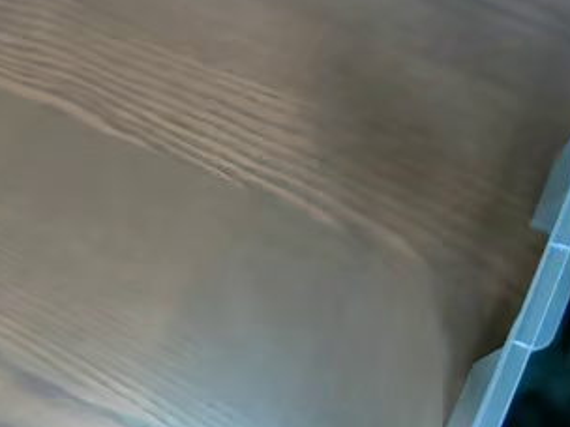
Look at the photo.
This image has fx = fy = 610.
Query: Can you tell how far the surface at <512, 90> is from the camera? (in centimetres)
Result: 47.0
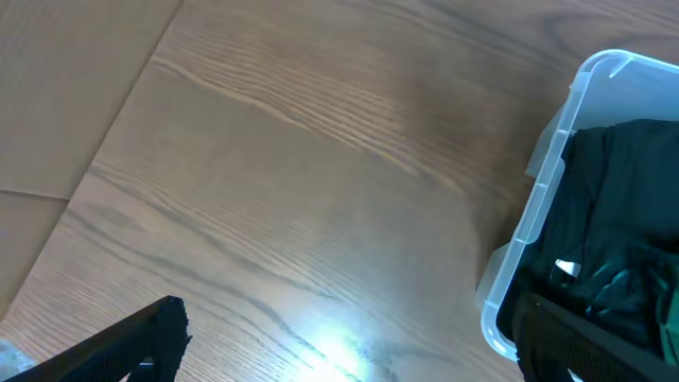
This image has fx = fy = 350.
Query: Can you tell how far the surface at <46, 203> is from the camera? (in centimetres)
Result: 49.8
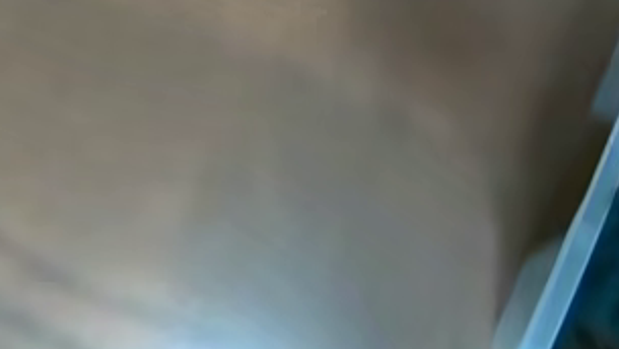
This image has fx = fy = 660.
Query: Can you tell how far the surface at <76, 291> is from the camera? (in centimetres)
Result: 43.8
